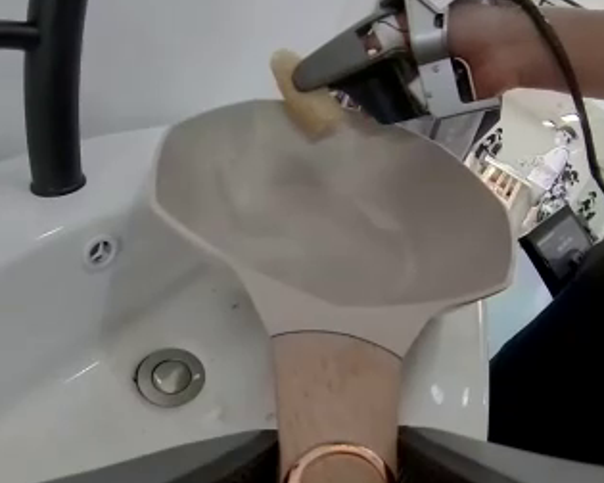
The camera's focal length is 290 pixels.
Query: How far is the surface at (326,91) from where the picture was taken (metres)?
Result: 0.273m
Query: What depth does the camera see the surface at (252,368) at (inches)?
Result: 10.0in
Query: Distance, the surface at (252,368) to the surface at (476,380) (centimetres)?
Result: 19.4cm
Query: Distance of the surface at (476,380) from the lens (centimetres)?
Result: 15.5cm
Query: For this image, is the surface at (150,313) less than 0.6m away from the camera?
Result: yes
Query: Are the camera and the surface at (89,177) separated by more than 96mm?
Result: yes
